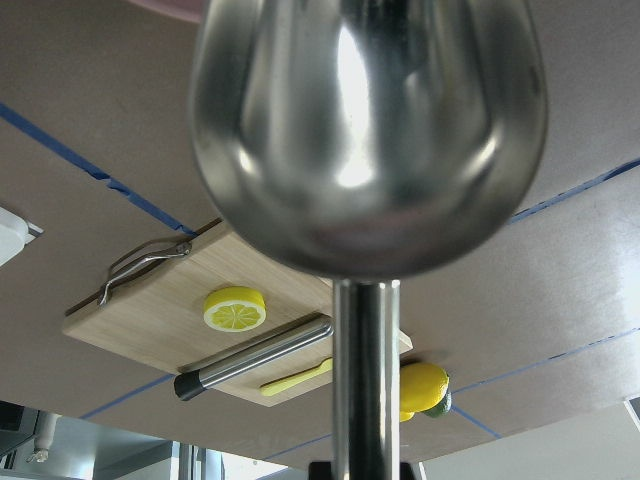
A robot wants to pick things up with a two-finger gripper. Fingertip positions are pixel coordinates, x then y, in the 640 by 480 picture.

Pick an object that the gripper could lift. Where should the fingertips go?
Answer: [[193, 307], [275, 303]]

